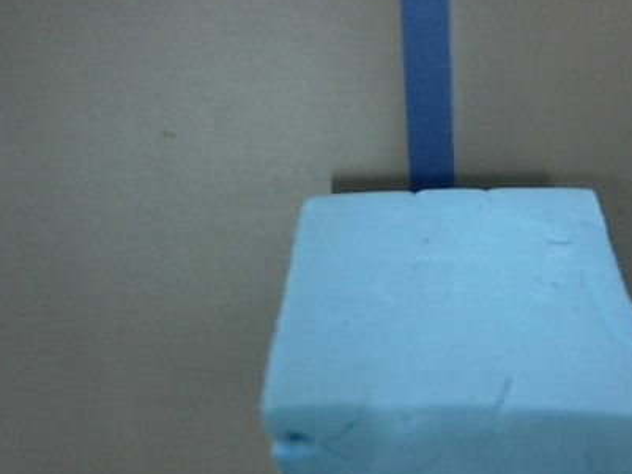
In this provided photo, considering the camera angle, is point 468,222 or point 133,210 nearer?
point 468,222

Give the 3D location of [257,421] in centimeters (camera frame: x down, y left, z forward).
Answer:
(4.8, 1.5, 19.4)

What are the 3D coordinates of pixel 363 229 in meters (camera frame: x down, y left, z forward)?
(-0.002, -0.010, 0.151)

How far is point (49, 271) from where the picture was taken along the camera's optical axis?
19.0 cm

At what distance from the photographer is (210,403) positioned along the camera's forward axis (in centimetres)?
19.5

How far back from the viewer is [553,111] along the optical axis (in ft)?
0.500

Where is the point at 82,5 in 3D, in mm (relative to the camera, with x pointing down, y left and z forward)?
(-51, 51, 165)

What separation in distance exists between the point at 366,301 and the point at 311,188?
0.043 meters

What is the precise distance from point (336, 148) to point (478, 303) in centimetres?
5.3

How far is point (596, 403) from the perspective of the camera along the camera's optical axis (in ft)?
0.371

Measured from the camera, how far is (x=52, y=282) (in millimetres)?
191

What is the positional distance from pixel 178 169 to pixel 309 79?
0.125 feet

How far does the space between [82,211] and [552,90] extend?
0.371 ft

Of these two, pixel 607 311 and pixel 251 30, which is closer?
pixel 607 311

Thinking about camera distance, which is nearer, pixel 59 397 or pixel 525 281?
pixel 525 281

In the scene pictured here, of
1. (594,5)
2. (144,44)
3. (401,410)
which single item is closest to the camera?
(401,410)

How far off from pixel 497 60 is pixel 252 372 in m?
0.097

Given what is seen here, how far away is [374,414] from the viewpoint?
118mm

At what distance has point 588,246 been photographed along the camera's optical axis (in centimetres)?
13.9

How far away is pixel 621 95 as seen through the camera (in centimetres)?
14.8

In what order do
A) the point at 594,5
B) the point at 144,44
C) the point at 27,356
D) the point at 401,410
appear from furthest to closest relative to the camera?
1. the point at 27,356
2. the point at 144,44
3. the point at 594,5
4. the point at 401,410

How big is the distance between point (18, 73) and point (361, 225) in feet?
0.286

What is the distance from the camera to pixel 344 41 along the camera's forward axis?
6.14 inches
